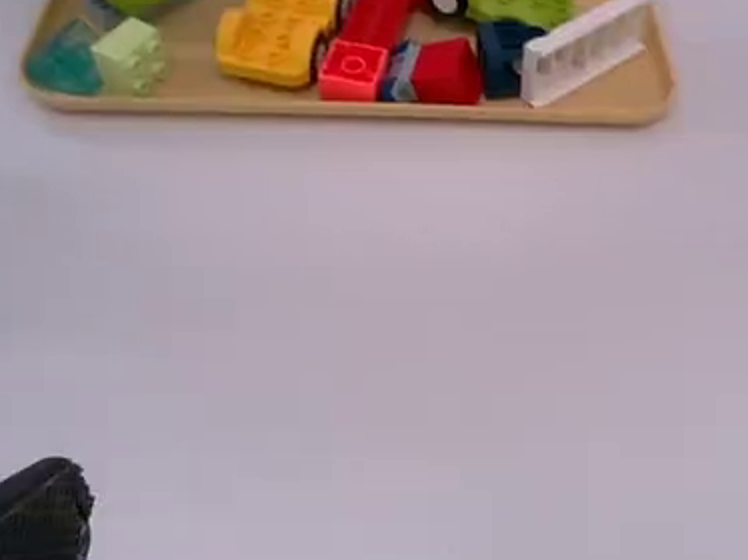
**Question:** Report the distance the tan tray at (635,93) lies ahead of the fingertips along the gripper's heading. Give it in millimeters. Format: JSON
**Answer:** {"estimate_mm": 389}

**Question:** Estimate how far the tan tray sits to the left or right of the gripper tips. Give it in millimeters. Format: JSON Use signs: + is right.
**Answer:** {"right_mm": 102}

